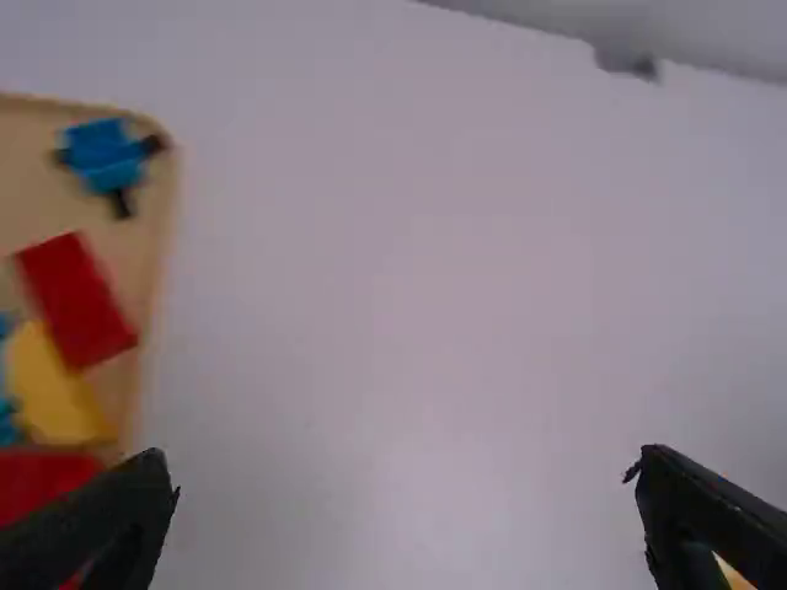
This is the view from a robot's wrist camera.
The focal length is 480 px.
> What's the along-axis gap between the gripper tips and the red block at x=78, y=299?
0.145 m
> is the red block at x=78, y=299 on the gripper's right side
no
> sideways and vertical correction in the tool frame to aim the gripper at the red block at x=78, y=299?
0.165 m left, then 0.033 m down
